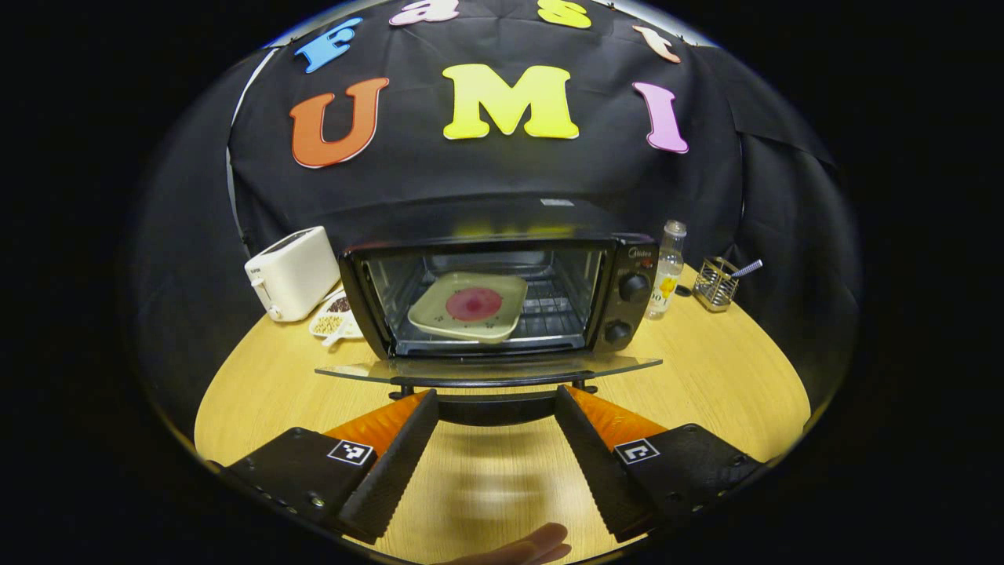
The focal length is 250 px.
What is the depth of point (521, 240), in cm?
21.7
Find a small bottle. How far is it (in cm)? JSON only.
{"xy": [674, 232], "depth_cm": 30.4}
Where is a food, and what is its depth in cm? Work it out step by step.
Location: (475, 303)
Edges: (445, 307), (501, 301)
Size in the image = sqrt((501 - 445)^2 + (307 - 301)^2) = 56 px
Actual size ≈ 7.7 cm
Distance from the camera = focal length * actual size / size in the image = 250 * 7.7 / 56 = 34.4 cm
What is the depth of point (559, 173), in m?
0.548
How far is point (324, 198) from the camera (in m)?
0.500
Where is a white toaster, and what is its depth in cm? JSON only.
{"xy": [294, 275], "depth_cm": 35.6}
